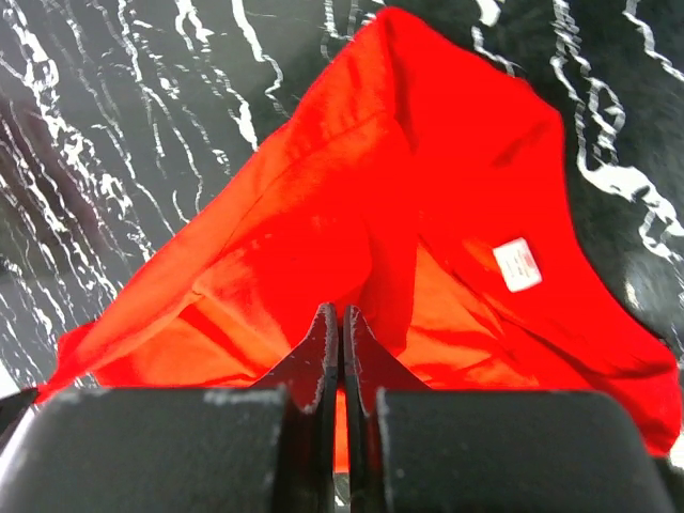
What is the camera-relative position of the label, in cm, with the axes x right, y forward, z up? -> (9.7, 24.0, 0.2)
